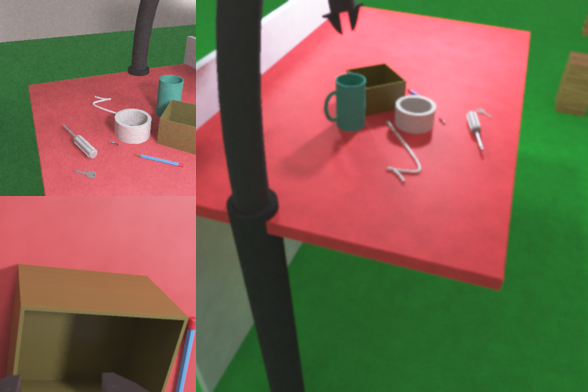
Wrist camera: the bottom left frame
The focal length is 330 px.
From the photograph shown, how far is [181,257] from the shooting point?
28.8 centimetres

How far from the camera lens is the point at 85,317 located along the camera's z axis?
28.6 centimetres

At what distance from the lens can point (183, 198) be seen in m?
0.27

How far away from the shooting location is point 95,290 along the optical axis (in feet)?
0.77
